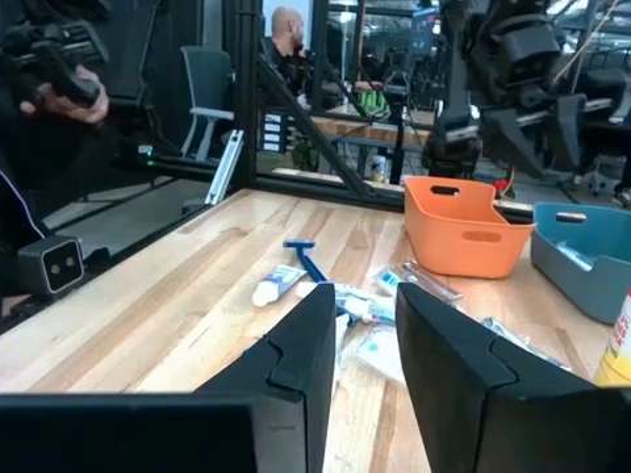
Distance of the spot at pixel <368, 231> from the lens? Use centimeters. 64.9
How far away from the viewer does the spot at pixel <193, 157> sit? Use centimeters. 87.9
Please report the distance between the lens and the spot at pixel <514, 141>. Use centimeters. 41.0
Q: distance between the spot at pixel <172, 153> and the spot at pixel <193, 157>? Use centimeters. 4.1
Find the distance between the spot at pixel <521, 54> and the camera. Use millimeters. 391
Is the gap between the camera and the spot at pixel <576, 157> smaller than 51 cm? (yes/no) yes
